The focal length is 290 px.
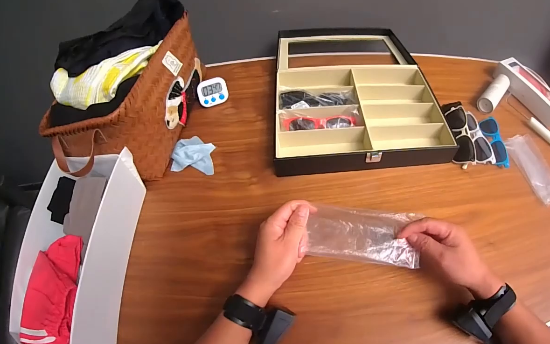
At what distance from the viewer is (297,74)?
59.9cm

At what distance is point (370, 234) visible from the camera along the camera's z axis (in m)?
0.361

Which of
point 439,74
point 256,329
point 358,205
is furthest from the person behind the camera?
point 439,74

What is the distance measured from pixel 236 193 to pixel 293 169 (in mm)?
108

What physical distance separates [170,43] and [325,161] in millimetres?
393

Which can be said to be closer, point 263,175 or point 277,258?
point 277,258

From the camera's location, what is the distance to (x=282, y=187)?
0.498 metres

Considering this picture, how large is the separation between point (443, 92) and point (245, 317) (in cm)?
63.4

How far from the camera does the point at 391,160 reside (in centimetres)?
47.8

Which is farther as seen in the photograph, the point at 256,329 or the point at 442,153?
the point at 442,153

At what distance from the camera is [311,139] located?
521 millimetres

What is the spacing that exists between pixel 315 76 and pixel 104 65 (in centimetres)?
43.6

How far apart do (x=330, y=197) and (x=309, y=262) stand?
4.68 inches

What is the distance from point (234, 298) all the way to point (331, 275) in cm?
14.8

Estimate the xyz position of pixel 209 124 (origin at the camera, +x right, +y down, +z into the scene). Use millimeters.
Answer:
(-142, -100, 602)

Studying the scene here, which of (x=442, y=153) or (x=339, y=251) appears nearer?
(x=339, y=251)

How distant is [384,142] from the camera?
0.461 meters

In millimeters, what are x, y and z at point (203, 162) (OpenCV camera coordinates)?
(-138, -18, 545)

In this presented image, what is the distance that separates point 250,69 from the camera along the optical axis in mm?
691

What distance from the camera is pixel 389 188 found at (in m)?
0.467

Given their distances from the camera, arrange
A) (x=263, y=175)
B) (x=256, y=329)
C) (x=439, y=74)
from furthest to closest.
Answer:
1. (x=439, y=74)
2. (x=263, y=175)
3. (x=256, y=329)

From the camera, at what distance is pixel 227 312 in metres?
0.342

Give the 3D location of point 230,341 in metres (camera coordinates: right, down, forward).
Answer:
(-0.066, 0.216, 0.323)
